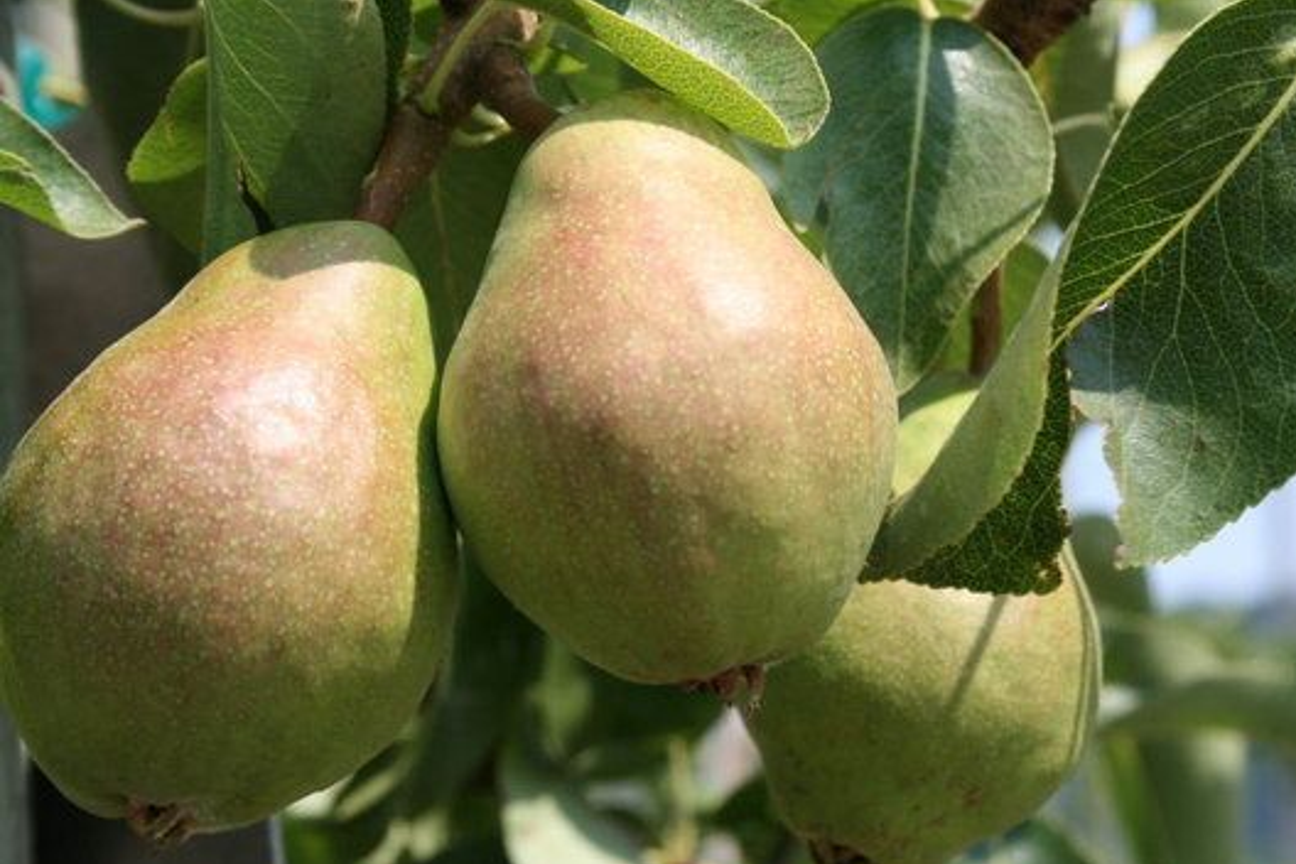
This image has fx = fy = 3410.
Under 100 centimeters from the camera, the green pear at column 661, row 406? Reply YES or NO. YES
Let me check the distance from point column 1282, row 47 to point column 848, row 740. I'd say 13.0 centimeters.
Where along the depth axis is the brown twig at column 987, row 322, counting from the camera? Roughly 60.5 centimeters from the viewpoint.
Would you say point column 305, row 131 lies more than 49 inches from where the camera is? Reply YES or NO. NO
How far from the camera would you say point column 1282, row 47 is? Somewhere near 54.0 centimeters.
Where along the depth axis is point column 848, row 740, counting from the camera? Estimated at 55.1 centimeters.
